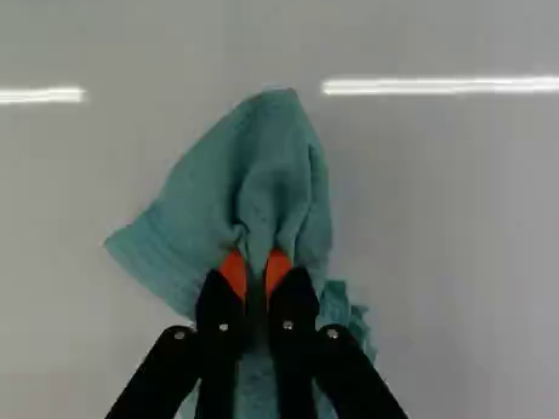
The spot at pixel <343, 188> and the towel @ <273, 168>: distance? 8 centimeters
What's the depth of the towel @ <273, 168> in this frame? 16 centimeters
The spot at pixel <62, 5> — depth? 20 centimeters
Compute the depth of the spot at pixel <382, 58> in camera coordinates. 22 centimeters
